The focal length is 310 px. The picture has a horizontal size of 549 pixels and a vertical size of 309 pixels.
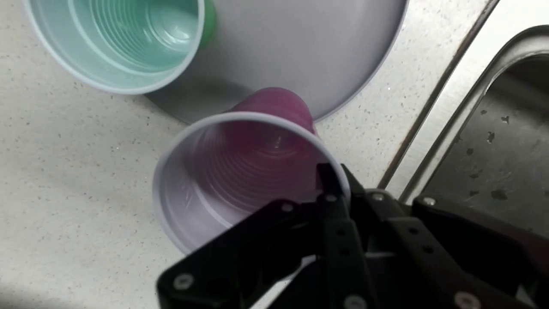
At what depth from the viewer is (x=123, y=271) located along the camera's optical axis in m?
0.362

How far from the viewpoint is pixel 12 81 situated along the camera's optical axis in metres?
0.289

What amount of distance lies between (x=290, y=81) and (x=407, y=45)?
0.365 feet

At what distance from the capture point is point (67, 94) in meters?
0.294

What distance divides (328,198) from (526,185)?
1.659ft

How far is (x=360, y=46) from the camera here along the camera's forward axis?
0.277 m

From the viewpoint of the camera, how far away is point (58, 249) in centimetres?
35.0

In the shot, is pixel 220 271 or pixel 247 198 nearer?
pixel 220 271

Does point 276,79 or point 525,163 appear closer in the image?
point 276,79

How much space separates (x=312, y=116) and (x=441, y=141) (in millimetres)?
137

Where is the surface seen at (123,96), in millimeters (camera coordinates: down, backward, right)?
(-51, -295, -145)

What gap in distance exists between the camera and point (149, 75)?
0.204m

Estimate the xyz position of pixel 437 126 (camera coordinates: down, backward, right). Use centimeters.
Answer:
(-2.4, -31.1, 15.9)

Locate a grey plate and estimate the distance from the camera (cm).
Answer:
(309, 47), 28.0 cm

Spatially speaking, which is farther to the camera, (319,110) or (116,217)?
(116,217)

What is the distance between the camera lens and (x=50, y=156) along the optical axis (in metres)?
0.314

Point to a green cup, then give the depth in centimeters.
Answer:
(129,43), 23.1 centimeters

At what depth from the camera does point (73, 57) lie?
0.179 metres

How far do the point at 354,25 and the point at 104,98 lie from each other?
23.9cm
